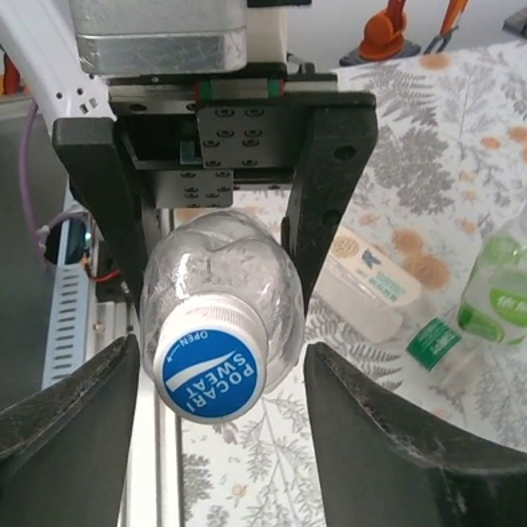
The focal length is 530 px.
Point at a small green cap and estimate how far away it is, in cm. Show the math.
Location: (435, 343)
Endpoints: (416, 361), (447, 326)
Apparent size = √((447 − 416)² + (361 − 326)²) = 47 px
Physical size ≈ 3.9 cm
Distance from the camera = focal length × physical size ÷ apparent size = 530 × 3.9 ÷ 47 = 44.0 cm
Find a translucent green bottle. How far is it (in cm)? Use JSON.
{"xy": [511, 280], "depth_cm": 38.9}
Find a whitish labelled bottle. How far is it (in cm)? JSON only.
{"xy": [372, 280], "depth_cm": 45.6}
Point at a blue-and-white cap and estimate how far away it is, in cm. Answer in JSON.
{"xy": [208, 358], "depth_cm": 13.0}
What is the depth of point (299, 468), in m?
0.432
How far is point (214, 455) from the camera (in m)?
0.448
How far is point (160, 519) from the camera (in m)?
0.423
